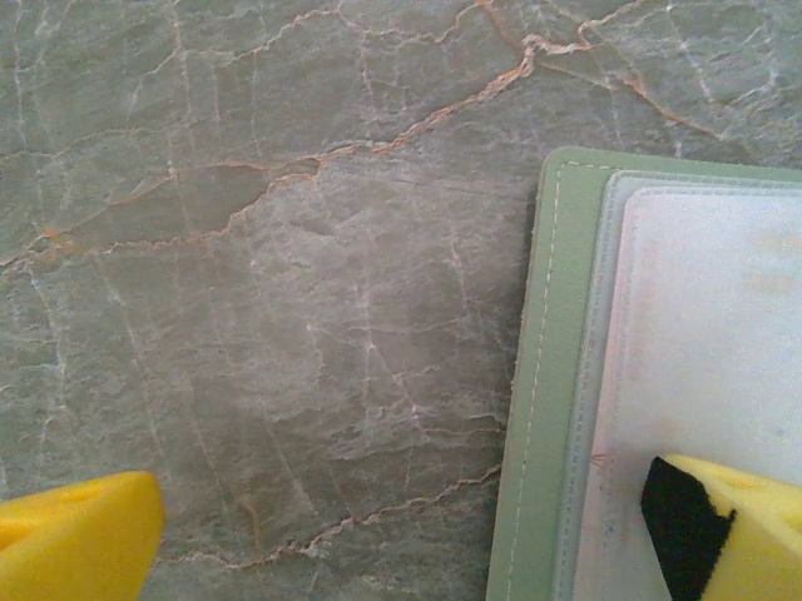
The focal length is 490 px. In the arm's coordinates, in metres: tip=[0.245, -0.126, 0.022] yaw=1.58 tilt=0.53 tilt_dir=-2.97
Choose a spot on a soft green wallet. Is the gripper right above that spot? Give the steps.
Soft green wallet: pixel (583, 180)
Spot straight below the gripper: (408, 464)
Offset right in the picture ≈ 0.039 m
Offset up in the picture ≈ 0.060 m
Picture right, in the arm's axes = (cos(yaw), sin(yaw)) = (cos(1.58), sin(1.58)) = (-0.009, 1.000)
Picture up, in the arm's axes = (-sin(yaw), cos(yaw)) = (-1.000, -0.009)
Move = offset right * picture right + offset up * picture up = 0.039 * (-0.009, 1.000) + 0.060 * (-1.000, -0.009) = (-0.060, 0.038) m
Target = tip + move = (0.245, -0.126) + (-0.060, 0.038) = (0.185, -0.088) m
Length of the move = sqrt((-0.060)^2 + 0.038^2) = 0.071 m
Lined up (within 0.02 m)? 0.071 >= 0.02, so no
